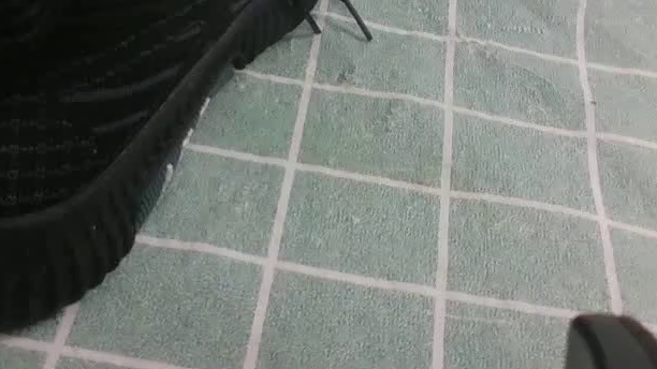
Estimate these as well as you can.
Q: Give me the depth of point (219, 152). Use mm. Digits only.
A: 293
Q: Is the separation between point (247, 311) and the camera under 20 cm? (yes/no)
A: no
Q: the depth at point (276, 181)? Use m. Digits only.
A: 0.289
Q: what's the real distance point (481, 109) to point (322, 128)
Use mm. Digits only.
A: 56
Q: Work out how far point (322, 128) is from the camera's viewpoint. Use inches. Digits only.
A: 12.1
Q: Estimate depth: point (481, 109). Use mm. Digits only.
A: 325
